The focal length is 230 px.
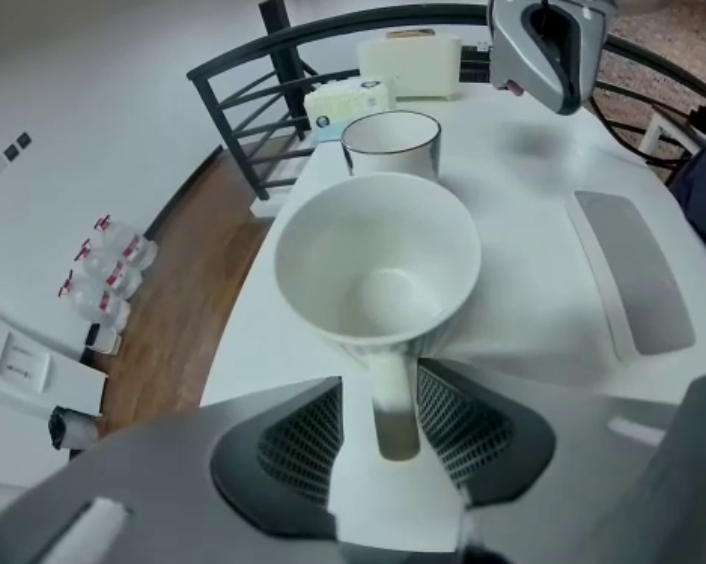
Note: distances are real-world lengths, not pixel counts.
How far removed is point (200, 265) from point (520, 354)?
172.7 cm

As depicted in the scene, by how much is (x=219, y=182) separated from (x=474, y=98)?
2.319 m

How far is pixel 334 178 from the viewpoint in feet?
0.877

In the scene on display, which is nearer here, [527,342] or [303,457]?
[303,457]

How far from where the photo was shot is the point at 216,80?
1.559 m

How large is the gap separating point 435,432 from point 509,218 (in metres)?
0.201

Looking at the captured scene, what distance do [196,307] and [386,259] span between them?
4.825 ft

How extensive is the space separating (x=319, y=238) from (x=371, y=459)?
5.45 inches

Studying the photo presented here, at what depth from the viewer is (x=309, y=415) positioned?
0.280 feet

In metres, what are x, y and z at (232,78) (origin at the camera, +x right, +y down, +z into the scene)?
(-1.243, -1.938, 1.589)

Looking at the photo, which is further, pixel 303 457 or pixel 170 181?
pixel 170 181

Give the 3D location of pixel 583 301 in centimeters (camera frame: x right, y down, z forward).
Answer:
(18.6, 2.2, 13.4)

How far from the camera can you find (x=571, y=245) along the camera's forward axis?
15.7 cm

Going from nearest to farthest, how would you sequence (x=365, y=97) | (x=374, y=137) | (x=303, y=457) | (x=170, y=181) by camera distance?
(x=303, y=457)
(x=374, y=137)
(x=365, y=97)
(x=170, y=181)

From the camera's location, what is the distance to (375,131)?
0.534 ft

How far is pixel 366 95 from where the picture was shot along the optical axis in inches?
9.78

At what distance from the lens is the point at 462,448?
0.229ft

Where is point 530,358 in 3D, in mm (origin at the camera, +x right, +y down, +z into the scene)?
(123, 58, 130)

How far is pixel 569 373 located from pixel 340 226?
18.7 cm

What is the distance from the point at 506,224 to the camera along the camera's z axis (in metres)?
0.185

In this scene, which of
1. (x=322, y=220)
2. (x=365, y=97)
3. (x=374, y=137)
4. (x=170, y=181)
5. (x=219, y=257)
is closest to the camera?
(x=322, y=220)

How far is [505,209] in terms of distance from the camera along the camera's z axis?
19.4 cm

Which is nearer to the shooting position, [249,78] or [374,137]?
[374,137]
